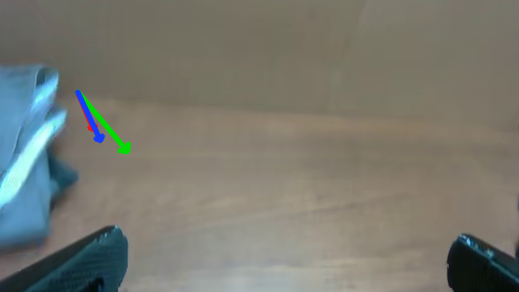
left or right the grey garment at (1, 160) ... Left
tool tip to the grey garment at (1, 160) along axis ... 262 millimeters
